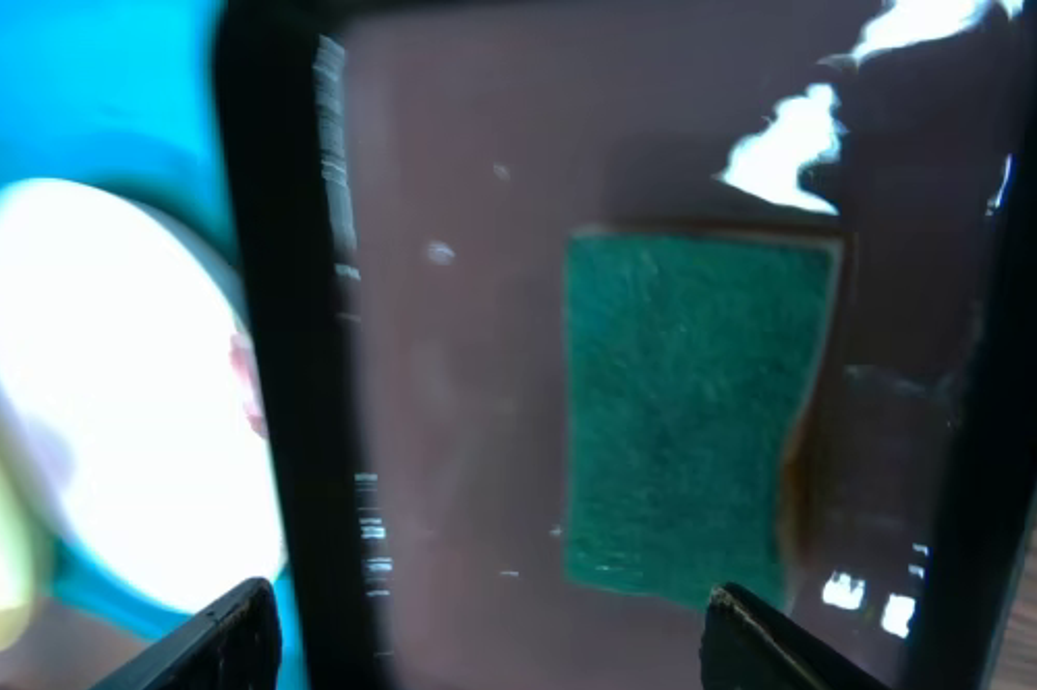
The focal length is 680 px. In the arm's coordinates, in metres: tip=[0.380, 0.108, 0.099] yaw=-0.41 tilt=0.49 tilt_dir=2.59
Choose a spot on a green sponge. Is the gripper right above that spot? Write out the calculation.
Green sponge: at (691, 415)
Spot straight below the gripper: (645, 415)
Error right in the image: about 0.011 m
Error up in the image: about 0.002 m
Image right, in the arm's axes = (cos(yaw), sin(yaw)) = (cos(-0.41), sin(-0.41)) = (0.917, -0.399)
Image up, in the arm's axes = (-sin(yaw), cos(yaw)) = (0.399, 0.917)
Move = error right * image right + error up * image up = 0.011 * (0.917, -0.399) + 0.002 * (0.399, 0.917) = (0.011, -0.003) m
Goal = tip + move = (0.380, 0.108) + (0.011, -0.003) = (0.391, 0.105) m
Length of the move = sqrt(0.011^2 + (-0.003)^2) = 0.011 m
Lined up (within 0.02 m)? 0.011 < 0.02, so yes
